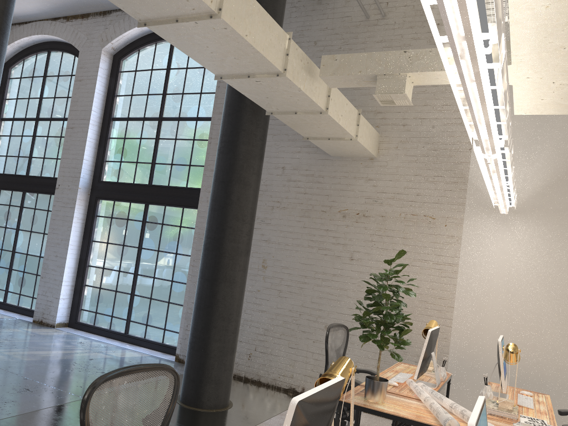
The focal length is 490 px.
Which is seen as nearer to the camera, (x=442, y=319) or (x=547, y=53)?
(x=547, y=53)

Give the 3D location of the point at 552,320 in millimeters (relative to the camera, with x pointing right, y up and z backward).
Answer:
(2725, -1017, -4987)

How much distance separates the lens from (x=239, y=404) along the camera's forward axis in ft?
17.6

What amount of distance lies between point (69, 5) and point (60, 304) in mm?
5089

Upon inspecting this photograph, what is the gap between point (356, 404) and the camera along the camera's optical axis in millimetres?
3295

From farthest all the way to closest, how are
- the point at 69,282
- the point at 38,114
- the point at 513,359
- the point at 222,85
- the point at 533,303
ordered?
the point at 38,114 > the point at 69,282 > the point at 222,85 > the point at 533,303 > the point at 513,359

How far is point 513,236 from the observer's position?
5244 mm

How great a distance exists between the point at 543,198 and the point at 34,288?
820 cm

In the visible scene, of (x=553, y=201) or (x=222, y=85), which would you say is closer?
(x=553, y=201)

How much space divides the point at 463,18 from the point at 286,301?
204 inches

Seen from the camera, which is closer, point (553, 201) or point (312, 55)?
point (553, 201)

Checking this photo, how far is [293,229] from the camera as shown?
6.38 metres

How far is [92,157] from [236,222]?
437 centimetres

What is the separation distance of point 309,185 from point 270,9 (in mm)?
2156

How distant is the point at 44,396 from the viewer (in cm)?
477

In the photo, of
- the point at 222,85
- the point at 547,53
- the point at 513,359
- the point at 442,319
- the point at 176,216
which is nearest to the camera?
the point at 547,53

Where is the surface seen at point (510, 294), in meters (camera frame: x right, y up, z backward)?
(2.38, -0.78, -5.19)

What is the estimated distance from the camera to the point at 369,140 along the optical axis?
5669mm

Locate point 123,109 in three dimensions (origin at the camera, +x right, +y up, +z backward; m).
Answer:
(-2.75, 1.90, -8.42)

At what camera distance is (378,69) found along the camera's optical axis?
3669 mm

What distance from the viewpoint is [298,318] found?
20.3ft

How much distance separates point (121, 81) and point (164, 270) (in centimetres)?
346

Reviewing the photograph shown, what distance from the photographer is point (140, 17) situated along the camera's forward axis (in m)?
3.06
